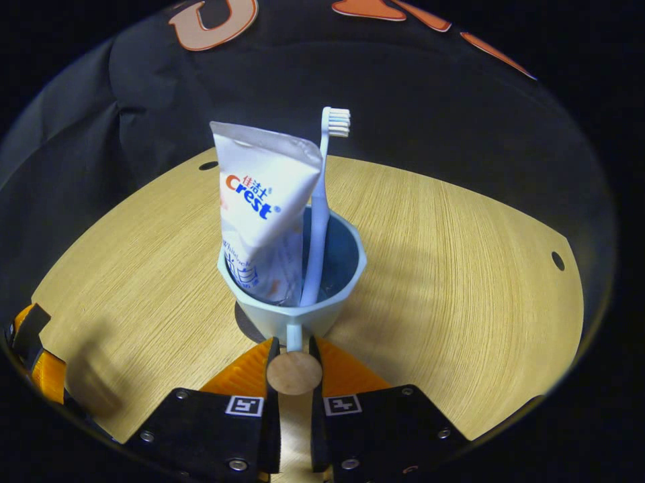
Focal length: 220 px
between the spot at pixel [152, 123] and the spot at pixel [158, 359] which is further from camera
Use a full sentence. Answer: Of the spot at pixel [152, 123] and the spot at pixel [158, 359], the camera is farther from the spot at pixel [152, 123].
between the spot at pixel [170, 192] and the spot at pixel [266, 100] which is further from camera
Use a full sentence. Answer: Of the spot at pixel [170, 192] and the spot at pixel [266, 100], the camera is farther from the spot at pixel [170, 192].
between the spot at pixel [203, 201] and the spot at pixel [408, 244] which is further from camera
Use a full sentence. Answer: Of the spot at pixel [203, 201] and the spot at pixel [408, 244], the camera is farther from the spot at pixel [203, 201].
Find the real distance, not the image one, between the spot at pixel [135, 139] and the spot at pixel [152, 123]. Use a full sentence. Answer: A straight line from the spot at pixel [135, 139] to the spot at pixel [152, 123] would be 102 millimetres long.
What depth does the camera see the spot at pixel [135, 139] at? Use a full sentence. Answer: From where the picture was taken, the spot at pixel [135, 139] is about 453 millimetres away.
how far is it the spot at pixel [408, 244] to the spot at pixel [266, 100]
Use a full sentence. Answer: A string stretched from the spot at pixel [408, 244] to the spot at pixel [266, 100] would measure 440 millimetres.
